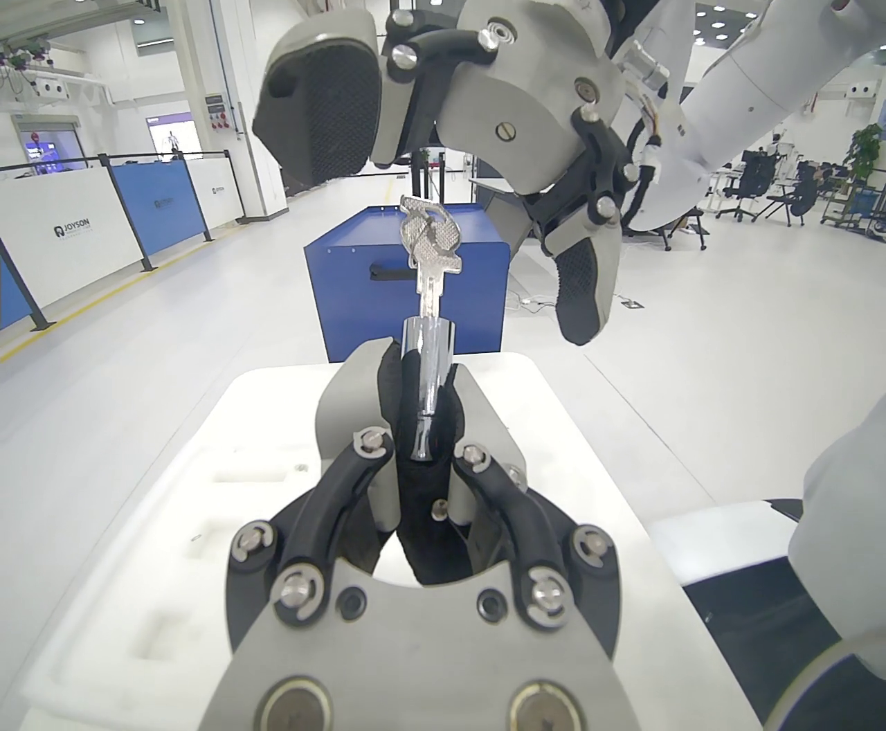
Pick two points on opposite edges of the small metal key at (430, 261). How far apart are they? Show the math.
Real size ≈ 4.9 cm
Edge pixels: (429, 201), (432, 316)
Size in the image = sqrt((432 - 429)^2 + (316 - 201)^2) = 115 px
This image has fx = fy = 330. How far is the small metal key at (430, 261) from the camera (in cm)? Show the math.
Depth = focal length * real size / size in the image = 330 * 4.9 / 115 = 14.1 cm
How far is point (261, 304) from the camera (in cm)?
260.9
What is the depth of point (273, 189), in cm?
575.4
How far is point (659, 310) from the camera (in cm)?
230.8
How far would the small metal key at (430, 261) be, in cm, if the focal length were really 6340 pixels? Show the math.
Depth = focal length * real size / size in the image = 6340 * 4.9 / 115 = 270.1 cm
